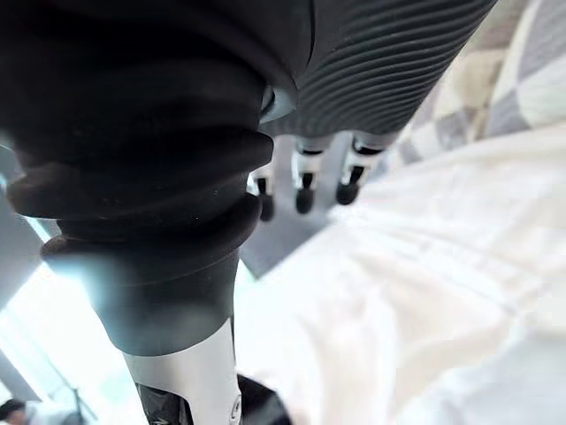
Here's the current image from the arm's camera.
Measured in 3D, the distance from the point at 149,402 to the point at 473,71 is 0.627 m.
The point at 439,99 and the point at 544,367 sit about 0.595 m from each other.
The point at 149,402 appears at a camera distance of 0.072 m.
